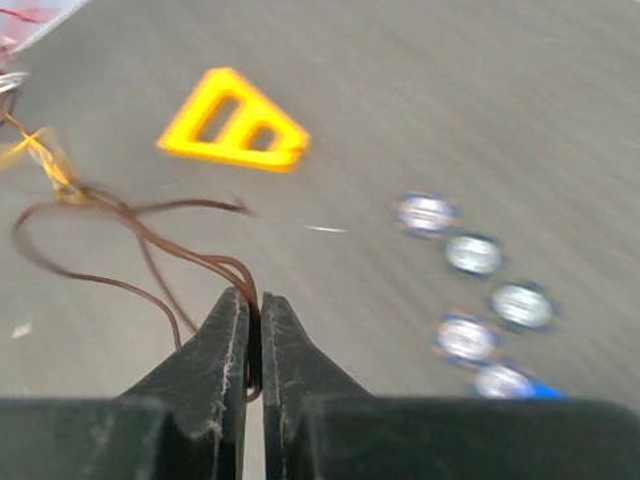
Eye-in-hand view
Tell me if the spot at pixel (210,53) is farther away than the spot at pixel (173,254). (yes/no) yes
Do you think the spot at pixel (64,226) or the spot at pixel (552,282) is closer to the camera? the spot at pixel (552,282)
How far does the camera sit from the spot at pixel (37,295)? 516 millimetres
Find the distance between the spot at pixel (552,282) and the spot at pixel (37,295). 440 millimetres
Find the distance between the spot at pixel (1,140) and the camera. 601 millimetres
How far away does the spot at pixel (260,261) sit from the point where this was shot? 484 millimetres
